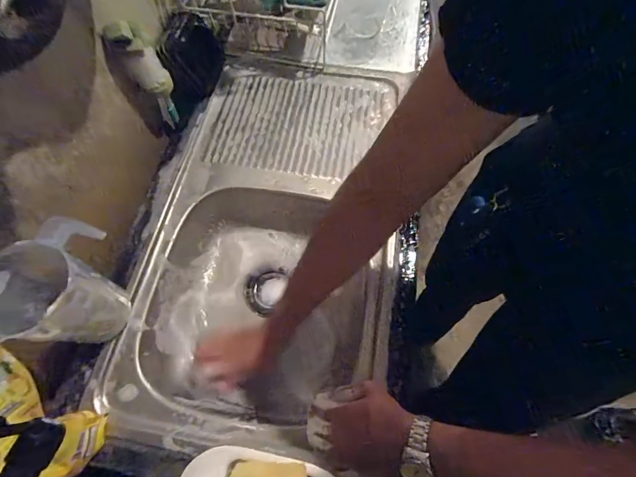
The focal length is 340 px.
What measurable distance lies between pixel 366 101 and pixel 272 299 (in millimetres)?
458

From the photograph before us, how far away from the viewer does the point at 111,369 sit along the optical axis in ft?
1.607

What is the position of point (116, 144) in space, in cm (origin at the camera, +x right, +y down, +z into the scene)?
(-33.9, -15.7, 55.6)

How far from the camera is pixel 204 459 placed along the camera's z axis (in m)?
0.375

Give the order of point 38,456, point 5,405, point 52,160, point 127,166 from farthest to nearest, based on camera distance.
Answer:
1. point 127,166
2. point 52,160
3. point 5,405
4. point 38,456

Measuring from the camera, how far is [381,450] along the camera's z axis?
0.408 m

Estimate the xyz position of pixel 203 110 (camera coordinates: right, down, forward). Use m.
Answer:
(-0.237, -0.263, 0.683)

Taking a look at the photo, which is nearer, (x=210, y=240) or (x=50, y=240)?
(x=50, y=240)

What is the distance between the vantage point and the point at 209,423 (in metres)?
0.468

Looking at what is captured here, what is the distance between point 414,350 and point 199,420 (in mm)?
322

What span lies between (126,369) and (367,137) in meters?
0.582

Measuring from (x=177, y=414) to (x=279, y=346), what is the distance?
0.610 ft

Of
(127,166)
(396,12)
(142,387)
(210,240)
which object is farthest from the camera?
(396,12)

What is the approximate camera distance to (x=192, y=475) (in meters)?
0.373

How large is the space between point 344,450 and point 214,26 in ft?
2.656

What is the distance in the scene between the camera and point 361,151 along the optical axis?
66.1 cm

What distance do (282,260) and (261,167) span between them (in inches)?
7.21

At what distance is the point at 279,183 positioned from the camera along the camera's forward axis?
2.067ft

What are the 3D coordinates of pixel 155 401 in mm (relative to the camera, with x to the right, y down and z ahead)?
(-237, 237, 485)

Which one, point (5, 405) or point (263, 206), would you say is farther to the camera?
point (263, 206)

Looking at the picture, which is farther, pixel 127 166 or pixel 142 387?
pixel 127 166

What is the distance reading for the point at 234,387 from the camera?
0.548 metres

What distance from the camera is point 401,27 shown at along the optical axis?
0.785m
